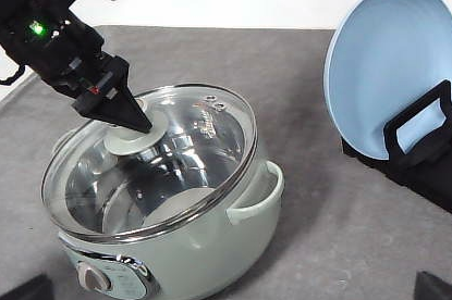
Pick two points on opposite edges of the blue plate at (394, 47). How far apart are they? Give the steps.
True size ≈ 19.4 cm
Edges: (331, 117), (450, 13)
Size in pixels = sqrt((450 - 331)^2 + (117 - 13)^2) = 158 px
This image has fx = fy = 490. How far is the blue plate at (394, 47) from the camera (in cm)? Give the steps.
Distance from the camera = focal length * true size / size in pixels = 490 * 19.4 / 158 = 60.2 cm
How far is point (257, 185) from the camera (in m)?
0.488
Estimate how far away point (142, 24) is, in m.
1.068
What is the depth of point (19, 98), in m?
0.976
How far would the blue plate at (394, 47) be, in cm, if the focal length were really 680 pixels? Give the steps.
Distance from the camera = focal length * true size / size in pixels = 680 * 19.4 / 158 = 83.5 cm
